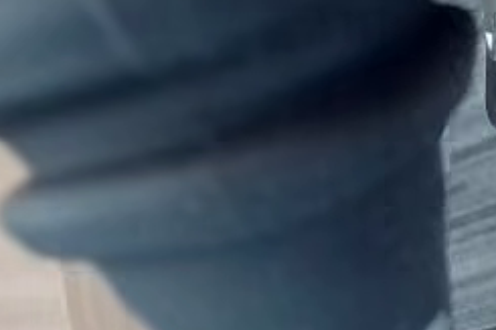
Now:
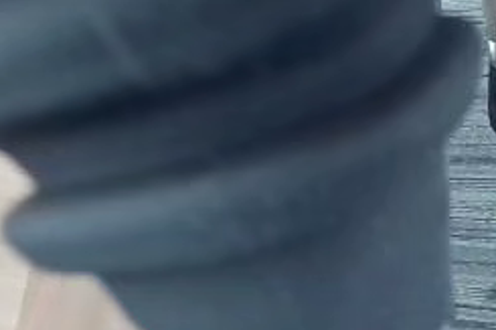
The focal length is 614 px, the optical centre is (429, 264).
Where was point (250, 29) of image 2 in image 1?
on the gripper
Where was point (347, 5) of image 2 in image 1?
on the gripper
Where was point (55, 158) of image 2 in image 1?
on the gripper
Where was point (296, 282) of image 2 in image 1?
on the gripper
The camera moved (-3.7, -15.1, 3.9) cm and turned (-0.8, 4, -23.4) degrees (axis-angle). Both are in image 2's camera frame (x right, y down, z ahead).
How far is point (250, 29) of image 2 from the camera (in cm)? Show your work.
Same point in image 1: it moves with the camera, so can't triangulate
Depth by eye ≈ 3.4 cm
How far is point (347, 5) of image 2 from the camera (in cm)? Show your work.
Same point in image 1: it moves with the camera, so can't triangulate
Depth by eye ≈ 3.6 cm
